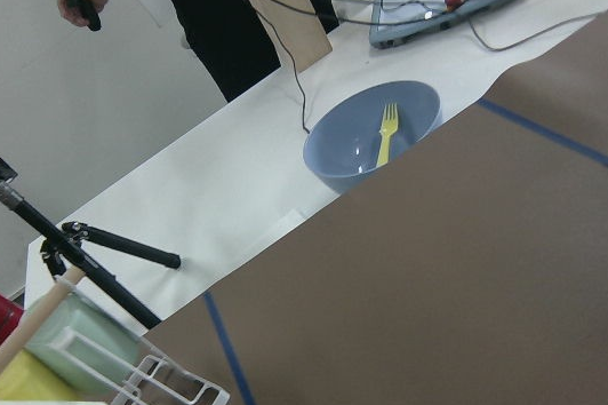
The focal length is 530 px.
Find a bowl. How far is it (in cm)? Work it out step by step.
Pixel: (343, 142)
Edges: (311, 169), (431, 87)
Size in pixels = sqrt((431 - 311)^2 + (169 - 87)^2) = 145 px
True size ≈ 19.2 cm
Depth = focal length * true size / size in pixels = 530 * 19.2 / 145 = 70.2 cm
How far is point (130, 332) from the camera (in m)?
0.489
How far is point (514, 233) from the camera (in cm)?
47.6
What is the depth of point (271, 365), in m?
0.508
